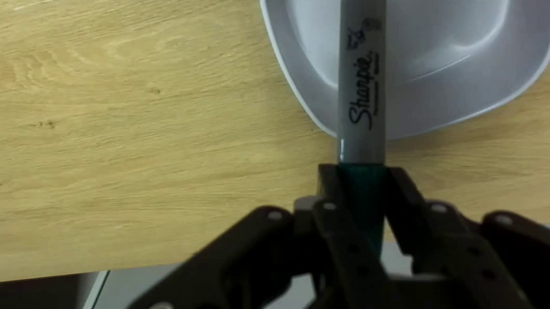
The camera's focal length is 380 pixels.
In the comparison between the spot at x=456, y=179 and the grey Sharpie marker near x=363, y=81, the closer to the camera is the grey Sharpie marker near x=363, y=81.
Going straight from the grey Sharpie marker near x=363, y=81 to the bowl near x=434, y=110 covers 15 centimeters.
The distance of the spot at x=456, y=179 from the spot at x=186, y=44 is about 30 centimeters.
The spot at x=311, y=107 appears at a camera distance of 29 centimeters.
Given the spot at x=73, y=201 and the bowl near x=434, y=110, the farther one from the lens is the spot at x=73, y=201.
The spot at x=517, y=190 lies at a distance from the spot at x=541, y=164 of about 4 centimeters.
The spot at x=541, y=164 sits 37 centimeters from the camera.
